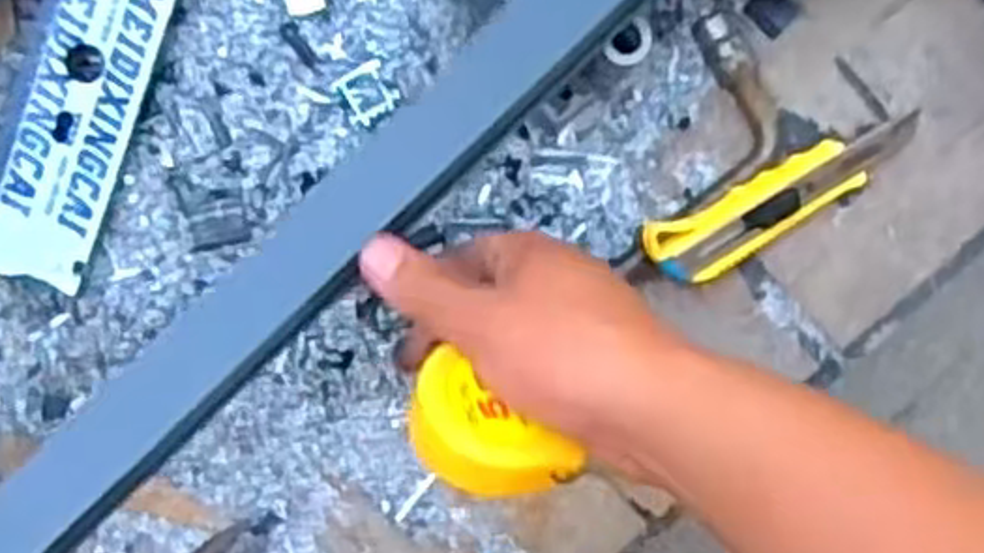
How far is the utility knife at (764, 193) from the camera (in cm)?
67.4
